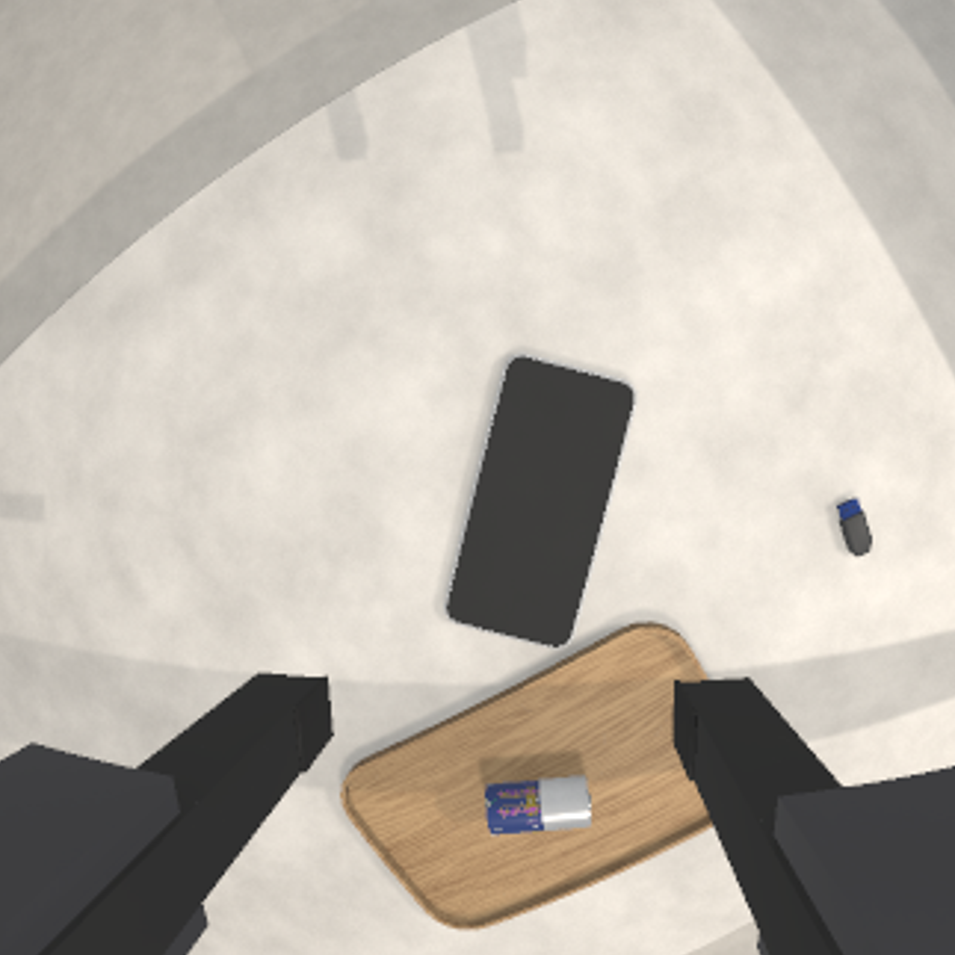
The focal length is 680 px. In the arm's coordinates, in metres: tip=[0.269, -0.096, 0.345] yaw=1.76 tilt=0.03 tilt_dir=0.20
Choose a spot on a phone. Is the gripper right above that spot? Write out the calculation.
Phone: pixel (539, 501)
Spot straight below the gripper: (533, 519)
Error right in the picture ≈ 0.004 m
Error up in the picture ≈ 0.009 m
Picture right, in the arm's axes = (cos(yaw), sin(yaw)) = (cos(1.76), sin(1.76)) = (-0.188, 0.982)
Picture up, in the arm's axes = (-sin(yaw), cos(yaw)) = (-0.982, -0.188)
Move = error right * picture right + error up * picture up = 0.004 * (-0.188, 0.982) + 0.009 * (-0.982, -0.188) = (-0.010, 0.002) m
Target = tip + move = (0.269, -0.096) + (-0.010, 0.002) = (0.259, -0.094) m
Distance to move = sqrt((-0.010)^2 + 0.002^2) = 0.010 m
Lined up (within 0.02 m)? 0.010 < 0.02, so yes
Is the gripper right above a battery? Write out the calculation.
Battery: pixel (539, 805)
Spot straight below the gripper: (533, 519)
Error right in the picture ≈ 0.001 m
Error up in the picture ≈ -0.169 m
Picture right, in the arm's axes = (cos(yaw), sin(yaw)) = (cos(1.76), sin(1.76)) = (-0.188, 0.982)
Picture up, in the arm's axes = (-sin(yaw), cos(yaw)) = (-0.982, -0.188)
Move = error right * picture right + error up * picture up = 0.001 * (-0.188, 0.982) + (-0.169) * (-0.982, -0.188) = (0.166, 0.033) m
Target = tip + move = (0.269, -0.096) + (0.166, 0.033) = (0.435, -0.063) m
Distance to move = sqrt(0.166^2 + 0.033^2) = 0.169 m
Lined up (within 0.02 m)? 0.169 >= 0.02, so no
